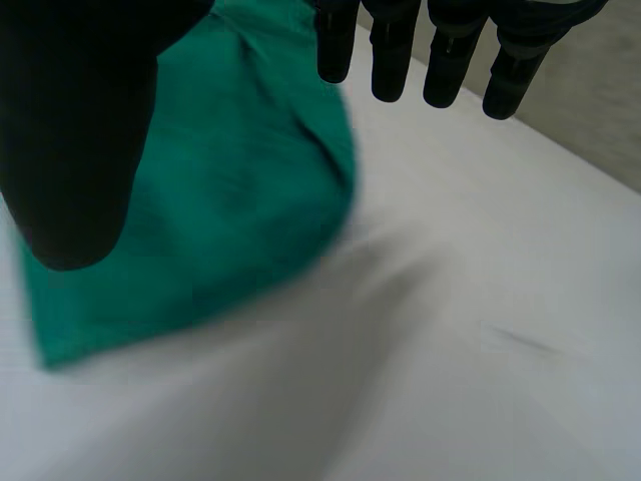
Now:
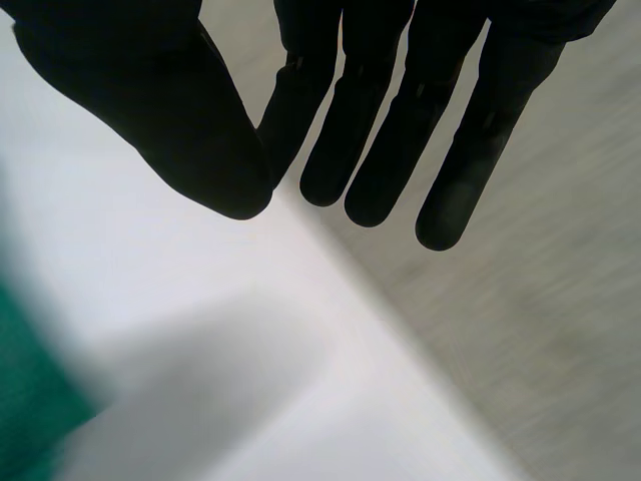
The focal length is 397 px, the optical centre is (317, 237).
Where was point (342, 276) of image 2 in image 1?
[578, 158]
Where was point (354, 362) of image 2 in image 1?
[633, 216]
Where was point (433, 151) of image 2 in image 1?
out of view
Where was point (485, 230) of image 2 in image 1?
out of view
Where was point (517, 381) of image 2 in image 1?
out of view
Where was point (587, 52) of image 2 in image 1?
out of view
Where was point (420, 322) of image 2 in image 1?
out of view
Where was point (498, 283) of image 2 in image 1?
out of view
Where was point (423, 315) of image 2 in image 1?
out of view
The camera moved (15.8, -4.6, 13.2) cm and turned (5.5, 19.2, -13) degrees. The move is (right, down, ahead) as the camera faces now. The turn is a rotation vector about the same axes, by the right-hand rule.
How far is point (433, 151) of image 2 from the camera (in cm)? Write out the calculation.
Same point in image 1: out of view, so can't triangulate
Estimated depth ≈ 52.1 cm
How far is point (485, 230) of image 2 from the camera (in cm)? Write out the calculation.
Same point in image 1: out of view, so can't triangulate
Estimated depth ≈ 49.9 cm
